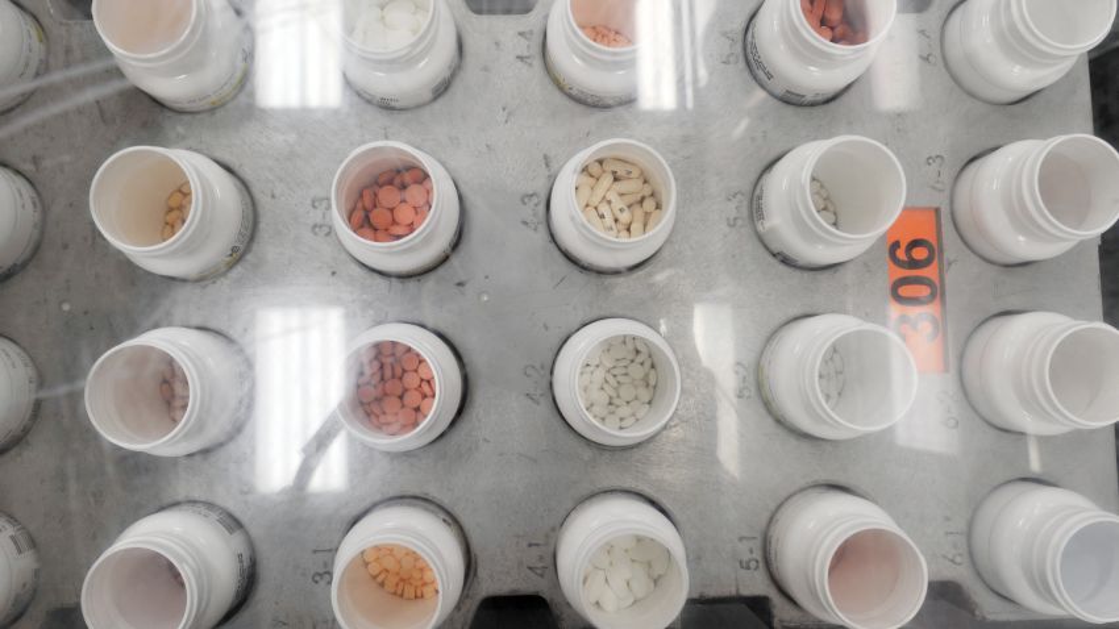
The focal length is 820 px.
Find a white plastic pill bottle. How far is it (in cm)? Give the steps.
Location: (145, 211)
Edges: (95, 182), (248, 242)
Size in pixels = sqrt((248 - 95)^2 + (242 - 182)^2) = 164 px
Actual size: about 5.9 cm
Distance from the camera = focal length * actual size / size in pixels = 820 * 5.9 / 164 = 29.5 cm
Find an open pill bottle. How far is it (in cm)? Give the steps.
Location: (190, 403)
Edges: (86, 403), (252, 380)
Size in pixels = sqrt((252 - 86)^2 + (403 - 380)^2) = 168 px
Actual size: about 6.0 cm
Distance from the camera = focal length * actual size / size in pixels = 820 * 6.0 / 168 = 29.3 cm
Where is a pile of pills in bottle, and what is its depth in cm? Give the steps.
Location: (619, 382)
Edges: (608, 428), (629, 336)
Size in pixels = sqrt((629 - 608)^2 + (428 - 336)^2) = 94 px
Actual size: about 3.5 cm
Distance from the camera = focal length * actual size / size in pixels = 820 * 3.5 / 94 = 30.5 cm
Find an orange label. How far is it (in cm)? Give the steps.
Location: (918, 286)
Edges: (911, 208), (926, 373)
Size in pixels = sqrt((926 - 911)^2 + (373 - 208)^2) = 166 px
Actual size: about 6.5 cm
Distance from the camera = focal length * actual size / size in pixels = 820 * 6.5 / 166 = 32.1 cm
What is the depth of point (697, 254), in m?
0.32
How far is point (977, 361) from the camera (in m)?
0.32
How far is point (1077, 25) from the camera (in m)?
0.32
